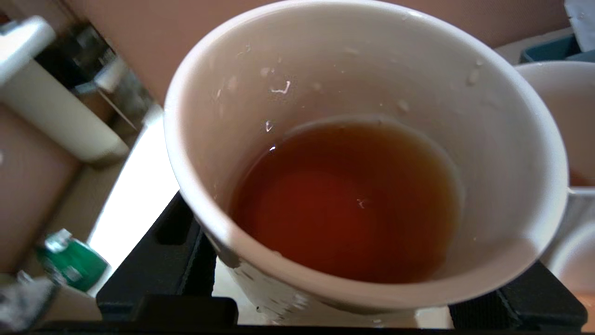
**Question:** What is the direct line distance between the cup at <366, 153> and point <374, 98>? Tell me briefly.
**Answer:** roughly 22 mm

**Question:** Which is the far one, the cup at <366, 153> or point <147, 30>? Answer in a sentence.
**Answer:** It's point <147, 30>.

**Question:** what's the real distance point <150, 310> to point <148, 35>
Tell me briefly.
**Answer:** 345 mm

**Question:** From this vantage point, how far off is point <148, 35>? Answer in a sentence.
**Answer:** I'd say 326 mm.

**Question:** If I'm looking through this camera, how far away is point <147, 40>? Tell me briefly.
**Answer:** Roughly 330 mm from the viewpoint.

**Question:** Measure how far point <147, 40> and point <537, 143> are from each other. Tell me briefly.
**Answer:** Best guess: 368 mm.

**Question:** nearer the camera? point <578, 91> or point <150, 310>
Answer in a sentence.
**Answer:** It looks like point <150, 310> is nearer.

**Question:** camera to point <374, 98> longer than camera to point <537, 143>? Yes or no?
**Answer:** Yes.

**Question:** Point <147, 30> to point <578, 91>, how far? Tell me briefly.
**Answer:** About 373 mm.

